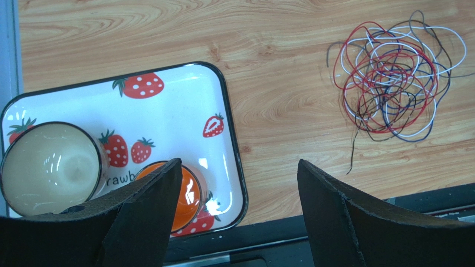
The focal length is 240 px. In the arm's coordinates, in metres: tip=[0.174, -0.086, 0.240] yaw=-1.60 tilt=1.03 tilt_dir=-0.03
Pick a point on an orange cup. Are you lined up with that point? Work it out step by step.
Orange cup: at (182, 221)
Spot straight below the gripper: (239, 170)
Error right in the picture ≈ -0.067 m
Error up in the picture ≈ -0.062 m
Picture right, in the arm's axes = (cos(yaw), sin(yaw)) = (cos(-1.60), sin(-1.60)) = (-0.029, -1.000)
Picture up, in the arm's axes = (-sin(yaw), cos(yaw)) = (1.000, -0.029)
Move = error right × picture right + error up × picture up = -0.067 × (-0.029, -1.000) + (-0.062) × (1.000, -0.029) = (-0.060, 0.069) m
New position = tip + move = (0.174, -0.086) + (-0.060, 0.069) = (0.114, -0.017) m
Length of the move = √((-0.060)² + 0.069²) = 0.091 m
Lined up (within 0.02 m)? 0.091 ≥ 0.02, so no
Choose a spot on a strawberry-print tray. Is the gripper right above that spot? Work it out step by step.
Strawberry-print tray: at (156, 111)
Spot straight below the gripper: (239, 170)
Error right in the picture ≈ -0.137 m
Error up in the picture ≈ 0.092 m
Picture right, in the arm's axes = (cos(yaw), sin(yaw)) = (cos(-1.60), sin(-1.60)) = (-0.029, -1.000)
Picture up, in the arm's axes = (-sin(yaw), cos(yaw)) = (1.000, -0.029)
Move = error right × picture right + error up × picture up = -0.137 × (-0.029, -1.000) + 0.092 × (1.000, -0.029) = (0.096, 0.134) m
New position = tip + move = (0.174, -0.086) + (0.096, 0.134) = (0.270, 0.048) m
Length of the move = √(0.096² + 0.134²) = 0.165 m
Lined up (within 0.02 m)? 0.165 ≥ 0.02, so no
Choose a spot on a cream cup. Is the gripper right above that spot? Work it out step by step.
Cream cup: at (55, 163)
Spot straight below the gripper: (239, 170)
Error right in the picture ≈ -0.274 m
Error up in the picture ≈ 0.006 m
Picture right, in the arm's axes = (cos(yaw), sin(yaw)) = (cos(-1.60), sin(-1.60)) = (-0.029, -1.000)
Picture up, in the arm's axes = (-sin(yaw), cos(yaw)) = (1.000, -0.029)
Move = error right × picture right + error up × picture up = -0.274 × (-0.029, -1.000) + 0.006 × (1.000, -0.029) = (0.014, 0.274) m
New position = tip + move = (0.174, -0.086) + (0.014, 0.274) = (0.188, 0.188) m
Length of the move = √(0.014² + 0.274²) = 0.274 m
Lined up (within 0.02 m)? 0.274 ≥ 0.02, so no
